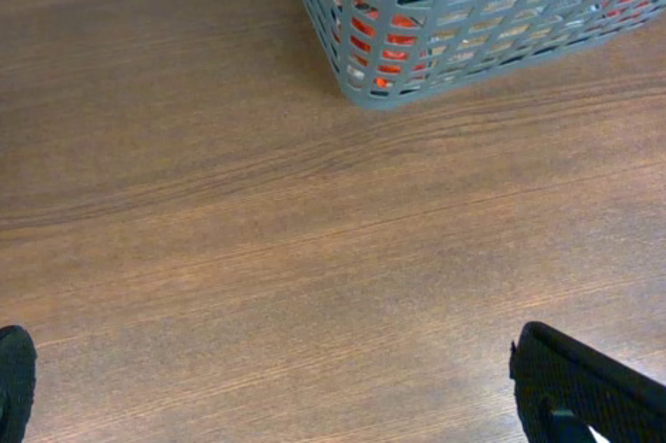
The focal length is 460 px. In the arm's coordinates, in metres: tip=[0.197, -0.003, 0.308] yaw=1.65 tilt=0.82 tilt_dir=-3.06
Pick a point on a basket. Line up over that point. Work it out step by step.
Basket: at (443, 9)
Where the gripper would land: (287, 360)
Gap right in the image ≈ 0.107 m
Gap up in the image ≈ 0.228 m
Image right, in the arm's axes = (cos(yaw), sin(yaw)) = (cos(1.65), sin(1.65)) = (-0.079, 0.997)
Image up, in the arm's axes = (-sin(yaw), cos(yaw)) = (-0.997, -0.079)
Move = gap right · image right + gap up · image up = 0.107 · (-0.079, 0.997) + 0.228 · (-0.997, -0.079) = (-0.236, 0.089) m
New position = tip + move = (0.197, -0.003) + (-0.236, 0.089) = (-0.039, 0.086) m
Length of the move = √((-0.236)² + 0.089²) = 0.252 m
Lined up already (within 0.02 m)? 0.252 ≥ 0.02, so no
